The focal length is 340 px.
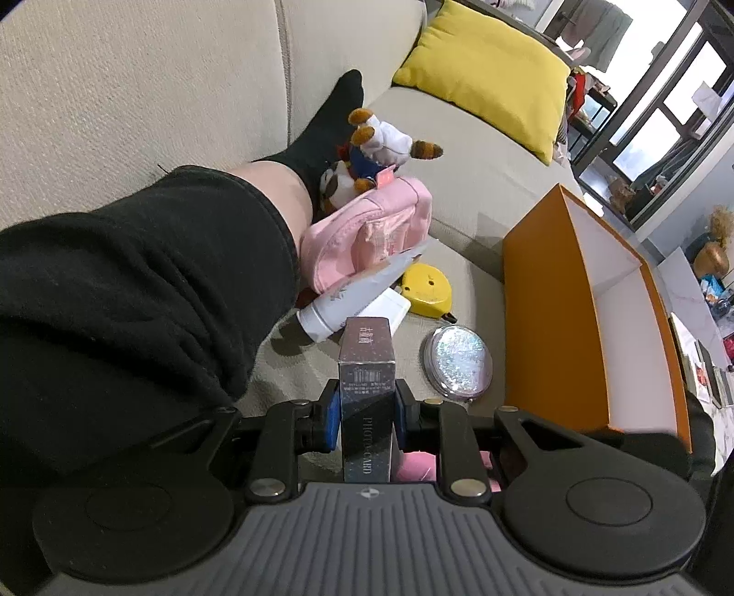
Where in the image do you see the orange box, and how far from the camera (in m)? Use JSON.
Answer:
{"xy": [542, 330], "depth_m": 0.293}

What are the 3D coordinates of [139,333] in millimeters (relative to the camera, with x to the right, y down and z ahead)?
(-67, 6, 86)

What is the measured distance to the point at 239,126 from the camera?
0.254 meters

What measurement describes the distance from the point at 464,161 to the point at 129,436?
584 millimetres

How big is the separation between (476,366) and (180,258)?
0.829 ft

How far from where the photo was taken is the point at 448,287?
1.051 ft

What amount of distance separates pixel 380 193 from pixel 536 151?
26.65 inches

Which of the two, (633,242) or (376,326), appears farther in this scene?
(633,242)

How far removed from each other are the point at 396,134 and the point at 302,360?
0.198 m

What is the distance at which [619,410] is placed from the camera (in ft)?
1.150

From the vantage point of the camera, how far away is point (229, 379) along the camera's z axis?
0.479 ft

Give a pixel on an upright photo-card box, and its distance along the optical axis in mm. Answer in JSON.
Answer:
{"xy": [367, 390], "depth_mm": 128}

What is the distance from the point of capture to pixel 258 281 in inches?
7.05

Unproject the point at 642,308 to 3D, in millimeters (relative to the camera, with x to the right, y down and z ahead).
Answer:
(386, -8, 377)

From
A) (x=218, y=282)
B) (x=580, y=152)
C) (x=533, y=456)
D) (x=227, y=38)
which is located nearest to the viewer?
(x=533, y=456)

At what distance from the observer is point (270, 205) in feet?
0.689

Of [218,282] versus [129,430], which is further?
[218,282]

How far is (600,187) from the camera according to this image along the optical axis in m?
2.566

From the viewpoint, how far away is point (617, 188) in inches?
100.84
